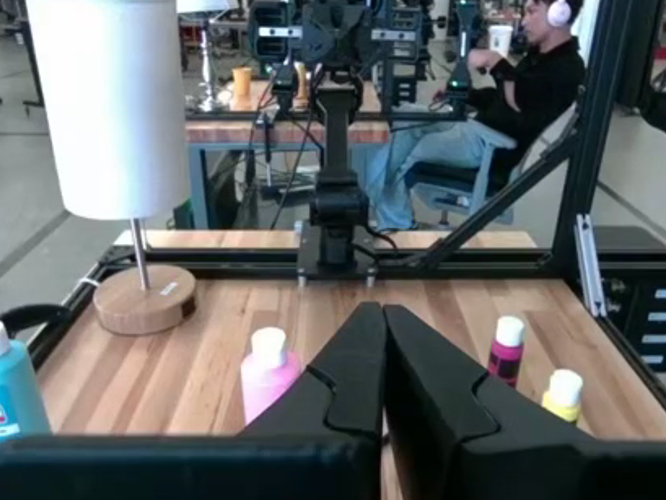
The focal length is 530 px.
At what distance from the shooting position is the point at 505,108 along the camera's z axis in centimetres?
200.6

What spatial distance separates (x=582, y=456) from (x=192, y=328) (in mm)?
715

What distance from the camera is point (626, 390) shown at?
23.61 inches

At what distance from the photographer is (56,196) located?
3.551 m

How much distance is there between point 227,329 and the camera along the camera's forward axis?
2.332 feet

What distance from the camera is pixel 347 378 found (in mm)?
73

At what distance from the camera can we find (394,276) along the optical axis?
831 mm

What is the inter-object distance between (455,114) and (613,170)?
2337mm

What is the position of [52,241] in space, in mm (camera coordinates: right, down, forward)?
(-1551, -45, 2925)

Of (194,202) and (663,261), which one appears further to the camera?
(194,202)

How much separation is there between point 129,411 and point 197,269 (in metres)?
0.295

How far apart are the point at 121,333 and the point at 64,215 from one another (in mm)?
2916

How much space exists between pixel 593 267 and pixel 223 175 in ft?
5.901

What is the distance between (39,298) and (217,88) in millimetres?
1256

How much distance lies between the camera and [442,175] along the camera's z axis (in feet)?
7.474

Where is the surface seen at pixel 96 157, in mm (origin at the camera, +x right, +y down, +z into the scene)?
(-266, -105, 596)

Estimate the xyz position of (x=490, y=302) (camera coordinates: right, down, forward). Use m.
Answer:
(0.232, 0.076, 0.771)

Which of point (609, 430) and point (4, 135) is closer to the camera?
point (609, 430)

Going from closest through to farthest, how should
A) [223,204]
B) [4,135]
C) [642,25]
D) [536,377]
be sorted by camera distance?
[536,377], [642,25], [223,204], [4,135]

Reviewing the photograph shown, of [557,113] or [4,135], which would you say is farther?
[4,135]

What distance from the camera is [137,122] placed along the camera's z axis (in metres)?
0.594

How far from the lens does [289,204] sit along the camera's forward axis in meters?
2.912

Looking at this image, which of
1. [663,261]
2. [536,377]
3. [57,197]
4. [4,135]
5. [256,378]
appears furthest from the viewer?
[4,135]
